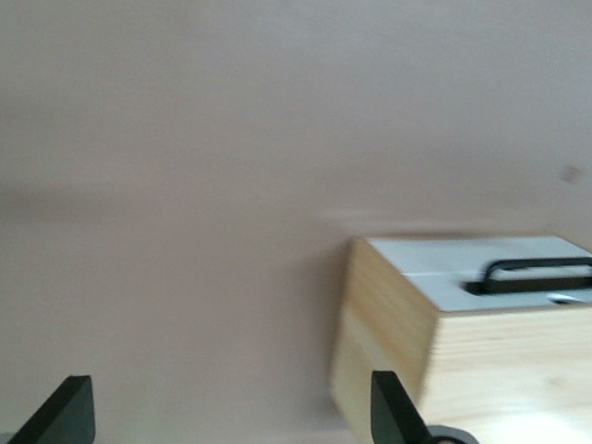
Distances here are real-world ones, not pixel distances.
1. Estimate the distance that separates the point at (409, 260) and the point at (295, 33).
It's about 29.8 cm.
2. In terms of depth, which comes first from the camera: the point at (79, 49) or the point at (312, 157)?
The point at (79, 49) is the nearer one.
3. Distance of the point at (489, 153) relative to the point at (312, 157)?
approx 25.8 cm
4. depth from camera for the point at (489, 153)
Depth: 66.0 cm.
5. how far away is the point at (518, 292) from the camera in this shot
The point at (518, 292) sits about 52.8 cm away.
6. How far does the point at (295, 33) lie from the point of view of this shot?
52.1 cm or so.
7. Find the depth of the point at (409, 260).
About 58.1 cm from the camera.
